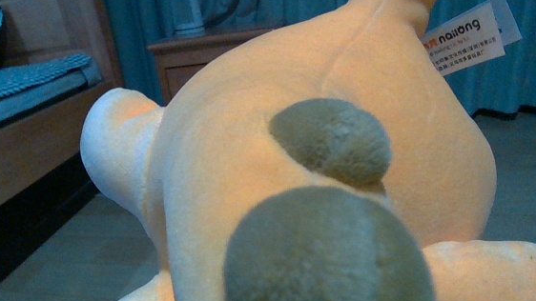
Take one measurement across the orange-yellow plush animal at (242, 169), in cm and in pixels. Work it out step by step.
Actual size ≈ 14.5 cm
Edge pixels: (88, 169), (494, 169)
Apparent size = 494 - 88 = 406 px
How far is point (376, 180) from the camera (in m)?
0.07
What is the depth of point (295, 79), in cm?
9.7
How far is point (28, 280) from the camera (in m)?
1.02
